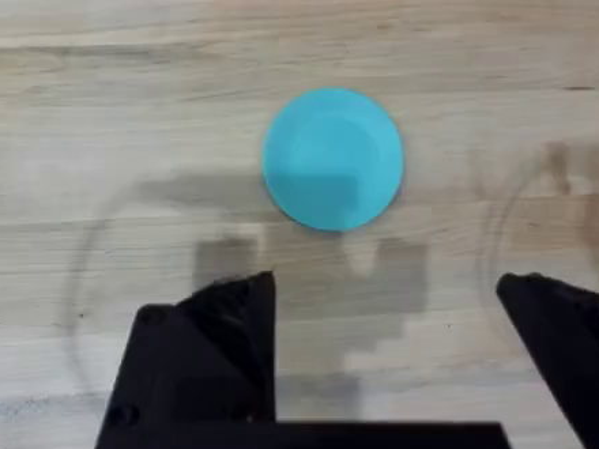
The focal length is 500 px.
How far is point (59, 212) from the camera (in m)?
0.394
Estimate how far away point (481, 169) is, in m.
0.419
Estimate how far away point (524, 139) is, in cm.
42.1
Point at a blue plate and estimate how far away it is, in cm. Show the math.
Location: (331, 146)
Edges: (332, 89), (332, 230)
Size in pixels = 230 − 89 = 141 px
Physical size ≈ 11.4 cm
Depth = focal length × physical size / size in pixels = 500 × 11.4 / 141 = 40.4 cm
